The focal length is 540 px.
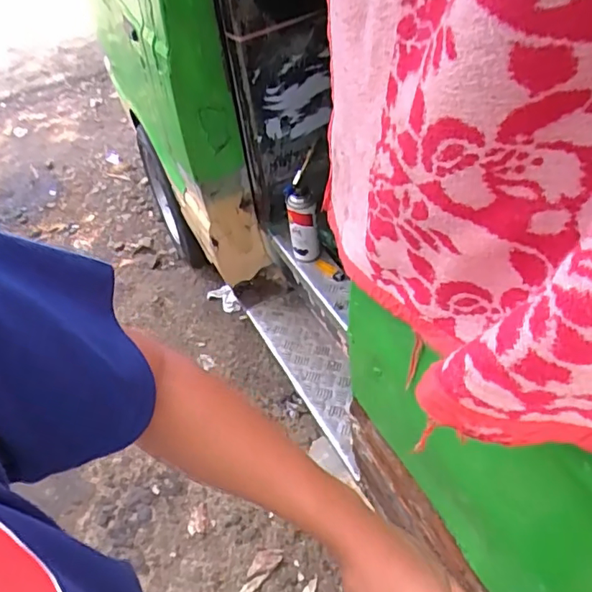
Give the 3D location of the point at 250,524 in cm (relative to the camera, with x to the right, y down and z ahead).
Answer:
(-11.2, 55.9, 131.8)

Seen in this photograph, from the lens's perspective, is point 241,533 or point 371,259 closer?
point 371,259

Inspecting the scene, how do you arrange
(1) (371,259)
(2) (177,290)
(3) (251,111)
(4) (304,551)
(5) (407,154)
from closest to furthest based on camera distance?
(5) (407,154) < (1) (371,259) < (3) (251,111) < (4) (304,551) < (2) (177,290)

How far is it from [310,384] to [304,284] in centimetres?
25.9

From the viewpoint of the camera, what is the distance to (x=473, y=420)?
0.342 m

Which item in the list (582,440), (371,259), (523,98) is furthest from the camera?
(371,259)

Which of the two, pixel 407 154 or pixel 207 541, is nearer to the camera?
pixel 407 154

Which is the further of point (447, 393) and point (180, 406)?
point (180, 406)

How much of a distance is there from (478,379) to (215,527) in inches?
45.64

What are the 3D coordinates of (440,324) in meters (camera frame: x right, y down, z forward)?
(0.133, 0.026, 0.497)

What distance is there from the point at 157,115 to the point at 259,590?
46.06 inches

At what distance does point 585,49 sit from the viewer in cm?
27.3

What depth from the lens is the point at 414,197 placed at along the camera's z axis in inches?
16.56

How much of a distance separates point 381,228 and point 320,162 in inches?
30.58

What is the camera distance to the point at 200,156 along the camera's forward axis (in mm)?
1205

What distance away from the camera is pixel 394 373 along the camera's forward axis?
62.2 cm

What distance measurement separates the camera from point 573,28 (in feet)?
0.870

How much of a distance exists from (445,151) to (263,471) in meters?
0.274

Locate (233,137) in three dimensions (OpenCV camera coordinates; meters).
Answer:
(-0.141, -0.355, 1.210)

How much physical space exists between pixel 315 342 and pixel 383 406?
67.3cm

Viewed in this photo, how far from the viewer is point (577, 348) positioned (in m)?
0.271

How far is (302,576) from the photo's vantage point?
1228 millimetres

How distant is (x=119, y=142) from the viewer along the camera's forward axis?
2.563 meters
